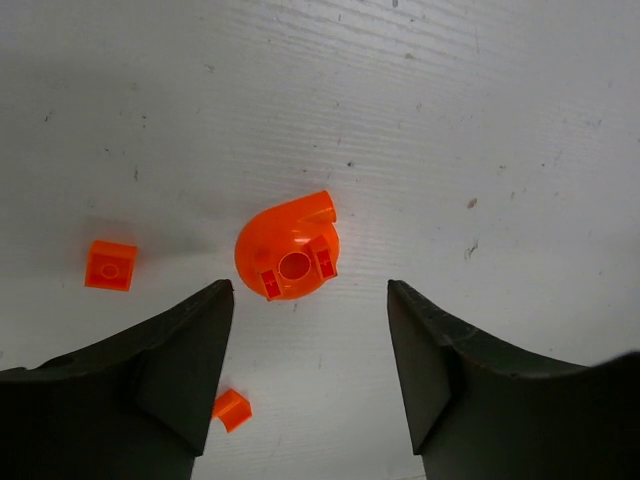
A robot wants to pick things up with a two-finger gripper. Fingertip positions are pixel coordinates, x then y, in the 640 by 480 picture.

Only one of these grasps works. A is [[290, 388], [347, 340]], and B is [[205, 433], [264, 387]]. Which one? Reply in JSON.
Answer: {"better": "B", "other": "misses"}

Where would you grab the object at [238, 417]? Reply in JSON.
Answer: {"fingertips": [[198, 415], [271, 399]]}

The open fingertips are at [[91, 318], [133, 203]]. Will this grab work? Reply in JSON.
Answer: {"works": true}

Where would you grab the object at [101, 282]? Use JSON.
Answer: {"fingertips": [[57, 254], [163, 271]]}

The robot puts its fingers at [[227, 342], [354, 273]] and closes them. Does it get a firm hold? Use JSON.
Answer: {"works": false, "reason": "slips"}

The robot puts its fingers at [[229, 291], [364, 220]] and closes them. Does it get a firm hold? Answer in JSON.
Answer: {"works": true}

